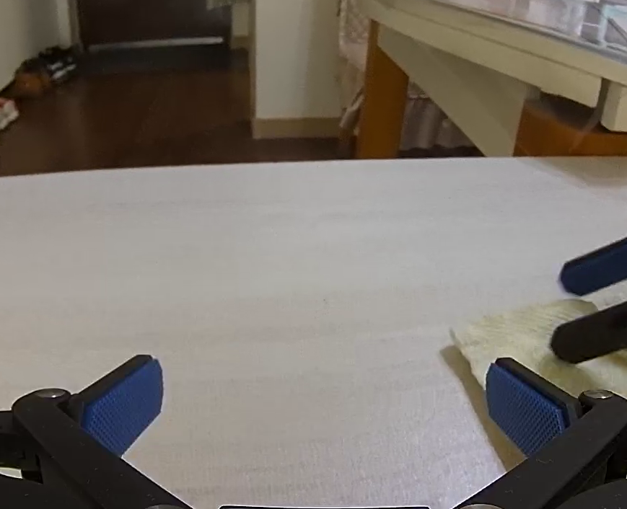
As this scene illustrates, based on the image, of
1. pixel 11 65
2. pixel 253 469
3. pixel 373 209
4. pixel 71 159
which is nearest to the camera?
pixel 253 469

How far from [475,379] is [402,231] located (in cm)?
11.4

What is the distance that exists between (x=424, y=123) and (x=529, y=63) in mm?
943

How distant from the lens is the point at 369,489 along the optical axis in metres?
0.17

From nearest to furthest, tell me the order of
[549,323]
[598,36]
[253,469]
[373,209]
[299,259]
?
[253,469]
[549,323]
[299,259]
[373,209]
[598,36]

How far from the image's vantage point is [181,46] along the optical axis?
9.646 feet

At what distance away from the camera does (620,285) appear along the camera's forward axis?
0.27m

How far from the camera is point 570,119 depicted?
41.5 centimetres

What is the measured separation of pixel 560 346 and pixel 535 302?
4.5 centimetres

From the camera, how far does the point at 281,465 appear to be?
17.8 cm

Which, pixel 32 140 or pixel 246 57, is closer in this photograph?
pixel 32 140

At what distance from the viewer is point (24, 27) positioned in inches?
88.97

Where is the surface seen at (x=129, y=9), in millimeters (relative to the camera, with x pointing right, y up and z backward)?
(-1106, 1454, -2860)

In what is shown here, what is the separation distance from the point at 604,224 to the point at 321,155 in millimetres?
1571

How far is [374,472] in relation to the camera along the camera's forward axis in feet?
0.58

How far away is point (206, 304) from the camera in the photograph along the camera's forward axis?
0.811 feet

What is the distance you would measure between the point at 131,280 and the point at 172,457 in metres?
0.11

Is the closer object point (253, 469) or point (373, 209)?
point (253, 469)

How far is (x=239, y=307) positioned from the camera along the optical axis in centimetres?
24.7

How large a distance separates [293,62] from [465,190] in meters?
1.59

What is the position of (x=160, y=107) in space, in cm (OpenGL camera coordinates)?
(-66.7, 63.7, -222.8)

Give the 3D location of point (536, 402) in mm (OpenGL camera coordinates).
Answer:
(48, -33, -108)

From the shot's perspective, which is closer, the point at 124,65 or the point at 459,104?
the point at 459,104
